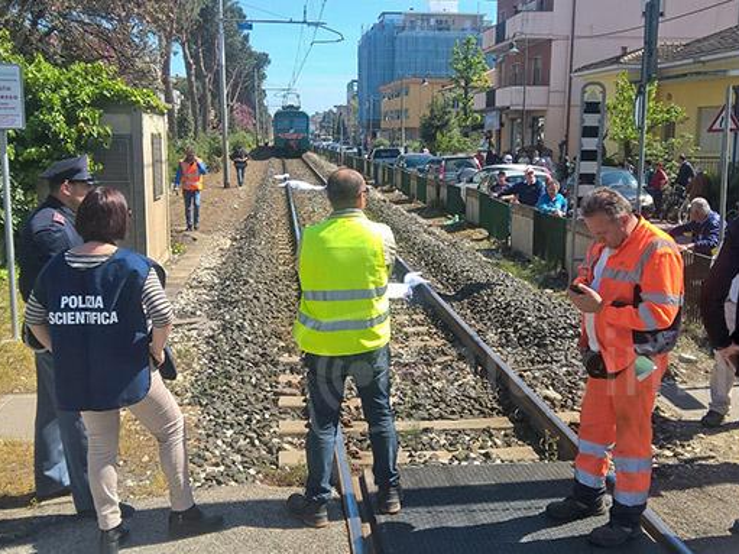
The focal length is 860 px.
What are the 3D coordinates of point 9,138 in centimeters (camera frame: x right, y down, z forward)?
(-507, -196, 1226)

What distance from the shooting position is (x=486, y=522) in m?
4.68

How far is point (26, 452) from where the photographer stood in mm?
5807

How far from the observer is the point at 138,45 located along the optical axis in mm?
21319

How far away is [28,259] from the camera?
15.1ft

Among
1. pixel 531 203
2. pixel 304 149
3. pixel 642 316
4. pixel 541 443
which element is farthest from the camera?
pixel 304 149

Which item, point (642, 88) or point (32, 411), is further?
point (642, 88)

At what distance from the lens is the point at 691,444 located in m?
6.19

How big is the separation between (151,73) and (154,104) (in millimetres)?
10112

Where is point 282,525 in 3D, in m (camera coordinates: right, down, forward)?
(-0.47, 1.36, 4.72)

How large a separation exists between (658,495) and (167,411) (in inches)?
120

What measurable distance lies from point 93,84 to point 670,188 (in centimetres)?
1821

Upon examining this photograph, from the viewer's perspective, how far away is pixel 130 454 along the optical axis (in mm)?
5872

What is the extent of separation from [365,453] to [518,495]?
55.4 inches

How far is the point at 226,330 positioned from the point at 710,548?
6181mm

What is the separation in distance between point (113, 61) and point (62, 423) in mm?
17781

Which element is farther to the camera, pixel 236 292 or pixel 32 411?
pixel 236 292

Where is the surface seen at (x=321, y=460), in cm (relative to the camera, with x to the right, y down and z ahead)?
(-26, 99, 461)

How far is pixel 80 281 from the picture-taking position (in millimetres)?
3913

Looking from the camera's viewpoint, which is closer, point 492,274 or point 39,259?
point 39,259

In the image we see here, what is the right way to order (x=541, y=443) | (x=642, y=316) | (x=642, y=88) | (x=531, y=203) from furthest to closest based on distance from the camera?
(x=531, y=203), (x=642, y=88), (x=541, y=443), (x=642, y=316)

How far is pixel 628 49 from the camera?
164 ft

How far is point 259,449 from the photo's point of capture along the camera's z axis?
6110 millimetres
